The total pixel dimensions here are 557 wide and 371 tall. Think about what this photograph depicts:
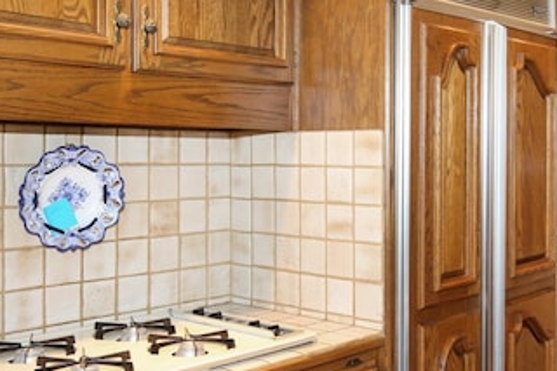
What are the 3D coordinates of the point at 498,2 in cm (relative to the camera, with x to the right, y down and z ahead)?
(65, -54, 246)

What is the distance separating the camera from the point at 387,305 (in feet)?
7.05

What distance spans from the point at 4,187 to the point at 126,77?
0.43 metres

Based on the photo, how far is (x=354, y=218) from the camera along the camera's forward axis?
2.21 meters

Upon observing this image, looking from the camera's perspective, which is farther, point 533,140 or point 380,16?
point 533,140

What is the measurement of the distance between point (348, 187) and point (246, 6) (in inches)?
21.2

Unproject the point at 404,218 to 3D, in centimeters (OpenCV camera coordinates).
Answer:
(33, 9, 215)

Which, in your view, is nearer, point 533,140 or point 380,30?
point 380,30

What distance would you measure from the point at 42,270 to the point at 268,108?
724mm

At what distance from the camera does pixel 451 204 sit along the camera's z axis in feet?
7.56

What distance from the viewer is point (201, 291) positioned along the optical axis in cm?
254

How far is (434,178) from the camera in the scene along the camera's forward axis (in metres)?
2.24

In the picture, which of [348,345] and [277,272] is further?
[277,272]

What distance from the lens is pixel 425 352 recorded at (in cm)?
222

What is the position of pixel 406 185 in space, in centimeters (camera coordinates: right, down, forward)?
(33, 0, 215)

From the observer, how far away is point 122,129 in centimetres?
233

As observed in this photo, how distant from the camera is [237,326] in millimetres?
2214

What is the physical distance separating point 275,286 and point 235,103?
578mm

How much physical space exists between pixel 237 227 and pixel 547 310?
3.51 feet

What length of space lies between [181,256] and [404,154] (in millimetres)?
761

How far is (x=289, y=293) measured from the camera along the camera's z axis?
2409mm
